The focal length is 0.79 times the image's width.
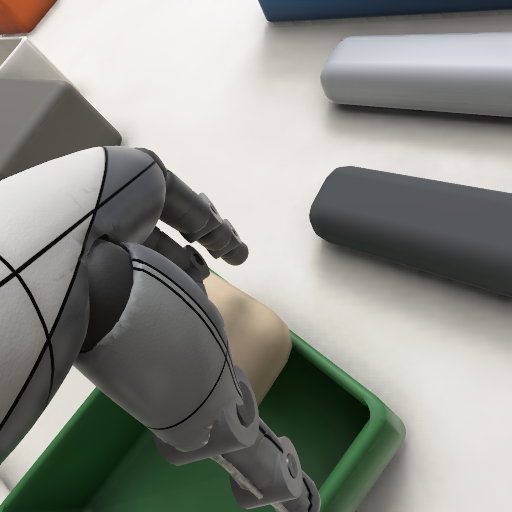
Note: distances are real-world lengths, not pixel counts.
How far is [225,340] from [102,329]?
0.03 metres

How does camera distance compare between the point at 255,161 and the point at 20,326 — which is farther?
the point at 255,161

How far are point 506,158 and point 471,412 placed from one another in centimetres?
21.3

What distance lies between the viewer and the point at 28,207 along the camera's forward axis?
2.95 inches

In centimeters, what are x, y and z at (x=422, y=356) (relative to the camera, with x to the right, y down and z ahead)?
(12.5, 7.5, 30.8)

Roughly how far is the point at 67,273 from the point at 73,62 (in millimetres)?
922

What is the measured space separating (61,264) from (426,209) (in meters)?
0.29

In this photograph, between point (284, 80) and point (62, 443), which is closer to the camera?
point (62, 443)

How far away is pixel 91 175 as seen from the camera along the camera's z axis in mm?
96

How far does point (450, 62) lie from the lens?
0.36 metres

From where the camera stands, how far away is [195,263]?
0.18 m

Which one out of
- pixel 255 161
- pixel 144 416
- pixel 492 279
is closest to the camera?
pixel 144 416

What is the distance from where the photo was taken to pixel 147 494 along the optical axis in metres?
0.34

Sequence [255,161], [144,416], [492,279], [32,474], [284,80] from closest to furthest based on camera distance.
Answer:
1. [144,416]
2. [492,279]
3. [32,474]
4. [255,161]
5. [284,80]

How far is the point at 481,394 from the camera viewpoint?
0.28m

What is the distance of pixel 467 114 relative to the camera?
38.6 centimetres

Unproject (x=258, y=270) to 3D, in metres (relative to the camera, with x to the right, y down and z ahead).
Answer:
(0.002, 0.014, 0.407)

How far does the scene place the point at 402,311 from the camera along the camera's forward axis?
32.9cm

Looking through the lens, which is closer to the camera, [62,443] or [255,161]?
[62,443]

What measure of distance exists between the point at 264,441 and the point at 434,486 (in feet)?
0.68

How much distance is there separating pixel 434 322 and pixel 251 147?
29.1 cm

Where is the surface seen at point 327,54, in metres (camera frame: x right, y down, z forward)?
(0.089, -0.250, 0.511)

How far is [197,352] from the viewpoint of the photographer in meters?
0.09
